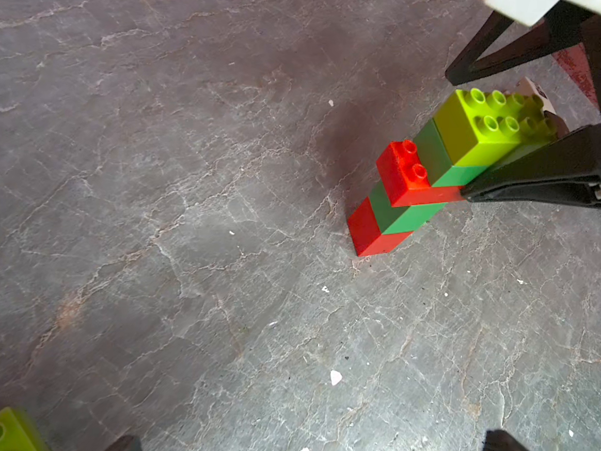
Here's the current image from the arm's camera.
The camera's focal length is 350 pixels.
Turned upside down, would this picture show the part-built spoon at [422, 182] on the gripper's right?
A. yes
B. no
B.
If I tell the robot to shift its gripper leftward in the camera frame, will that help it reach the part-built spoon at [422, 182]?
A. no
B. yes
A.
